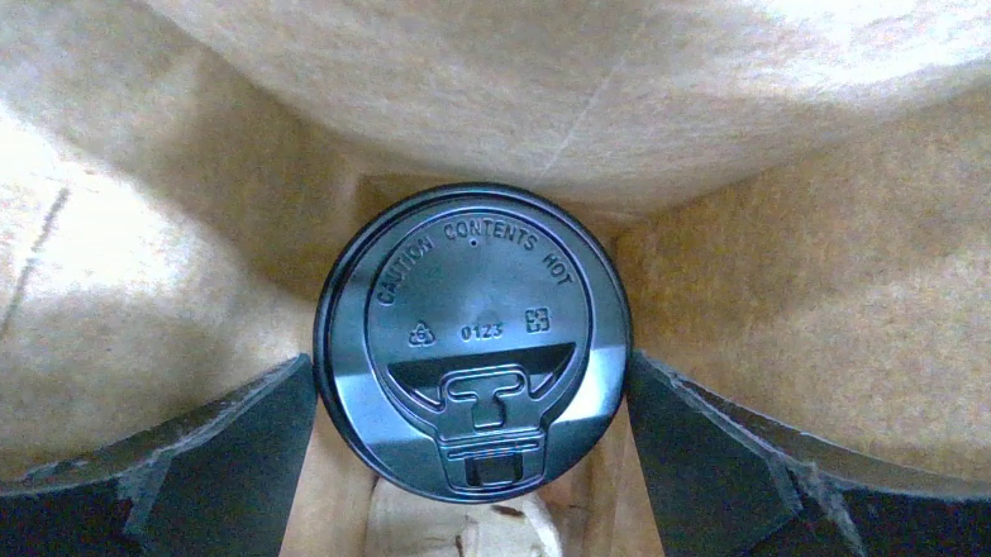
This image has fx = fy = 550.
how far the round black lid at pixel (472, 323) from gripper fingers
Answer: 0.6in.
